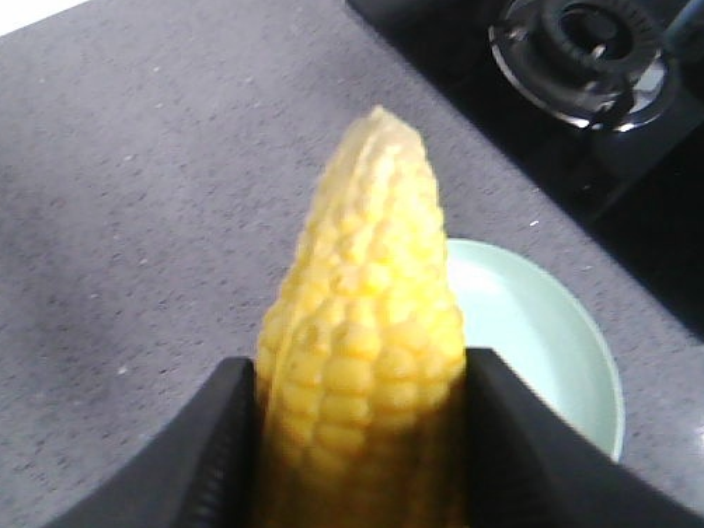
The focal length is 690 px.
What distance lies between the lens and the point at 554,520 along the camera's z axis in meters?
0.075

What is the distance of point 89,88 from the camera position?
49.9 cm

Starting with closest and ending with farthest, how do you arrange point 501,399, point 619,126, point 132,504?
point 132,504
point 501,399
point 619,126

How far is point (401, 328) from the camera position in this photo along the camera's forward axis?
0.100m

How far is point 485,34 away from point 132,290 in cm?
36.9

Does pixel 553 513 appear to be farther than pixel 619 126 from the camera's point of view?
No

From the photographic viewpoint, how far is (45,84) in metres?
0.494

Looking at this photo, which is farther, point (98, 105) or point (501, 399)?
point (98, 105)

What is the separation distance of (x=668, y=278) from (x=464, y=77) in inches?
8.81

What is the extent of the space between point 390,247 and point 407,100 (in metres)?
0.470

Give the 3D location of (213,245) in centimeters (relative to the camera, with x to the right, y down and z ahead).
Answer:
(-9.2, -1.3, 46.5)

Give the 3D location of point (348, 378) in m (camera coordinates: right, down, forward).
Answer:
(0.000, 0.016, 0.098)

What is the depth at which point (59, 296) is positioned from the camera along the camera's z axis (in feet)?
1.416

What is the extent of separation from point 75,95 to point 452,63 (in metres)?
0.298

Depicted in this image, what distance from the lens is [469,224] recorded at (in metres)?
0.511

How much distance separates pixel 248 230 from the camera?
18.70 inches

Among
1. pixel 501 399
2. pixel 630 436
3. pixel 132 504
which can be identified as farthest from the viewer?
pixel 630 436

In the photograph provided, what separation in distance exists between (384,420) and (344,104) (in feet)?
1.521

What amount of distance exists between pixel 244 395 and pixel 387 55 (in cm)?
50.4

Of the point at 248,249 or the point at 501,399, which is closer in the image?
the point at 501,399

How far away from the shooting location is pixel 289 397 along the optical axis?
0.101 meters

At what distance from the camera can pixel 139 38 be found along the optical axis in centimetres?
52.8

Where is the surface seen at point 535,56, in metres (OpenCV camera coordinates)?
(0.155, -0.177, 0.579)
